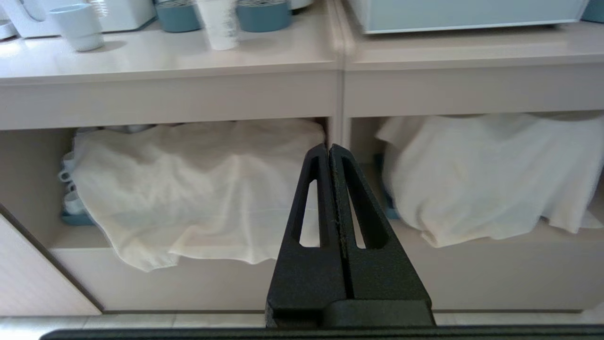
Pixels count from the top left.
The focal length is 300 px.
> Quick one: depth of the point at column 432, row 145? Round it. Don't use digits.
Seventy-one centimetres.
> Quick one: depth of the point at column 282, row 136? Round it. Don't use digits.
Eighty-three centimetres.
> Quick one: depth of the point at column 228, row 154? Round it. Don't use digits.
Seventy-eight centimetres.
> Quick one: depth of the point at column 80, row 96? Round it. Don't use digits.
Fifty-five centimetres.
